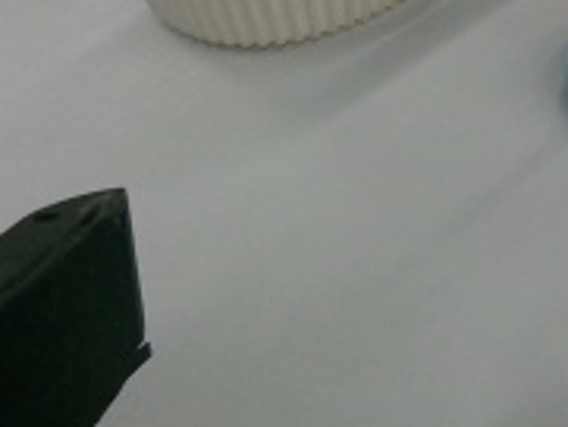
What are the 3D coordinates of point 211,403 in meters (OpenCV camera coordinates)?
(-0.017, 0.048, 0.185)

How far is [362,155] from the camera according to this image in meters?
0.236

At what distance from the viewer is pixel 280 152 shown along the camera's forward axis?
0.245 meters

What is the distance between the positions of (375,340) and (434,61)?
0.416 ft

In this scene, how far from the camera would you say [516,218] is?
0.203 m

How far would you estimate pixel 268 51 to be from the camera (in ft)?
0.948

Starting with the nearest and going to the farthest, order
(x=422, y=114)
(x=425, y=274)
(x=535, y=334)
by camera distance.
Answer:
1. (x=535, y=334)
2. (x=425, y=274)
3. (x=422, y=114)

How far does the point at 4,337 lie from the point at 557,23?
9.99 inches

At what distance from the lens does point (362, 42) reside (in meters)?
0.281

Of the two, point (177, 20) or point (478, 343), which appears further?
point (177, 20)

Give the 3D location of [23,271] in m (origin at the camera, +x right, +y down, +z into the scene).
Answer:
(-0.026, 0.006, 0.077)

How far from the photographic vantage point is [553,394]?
163 millimetres

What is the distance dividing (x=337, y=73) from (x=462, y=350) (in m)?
0.133

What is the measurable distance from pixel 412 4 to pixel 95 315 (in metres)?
0.244

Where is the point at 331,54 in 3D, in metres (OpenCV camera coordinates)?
(0.020, -0.066, 0.279)

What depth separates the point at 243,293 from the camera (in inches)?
8.14

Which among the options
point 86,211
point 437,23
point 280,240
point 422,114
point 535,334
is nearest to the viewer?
point 86,211

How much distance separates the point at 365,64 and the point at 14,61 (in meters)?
0.158

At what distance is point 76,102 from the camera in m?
0.291

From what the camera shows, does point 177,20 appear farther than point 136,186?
Yes

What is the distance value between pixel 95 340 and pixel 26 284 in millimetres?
15

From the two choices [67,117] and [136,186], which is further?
[67,117]

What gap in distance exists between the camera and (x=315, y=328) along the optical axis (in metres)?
0.193
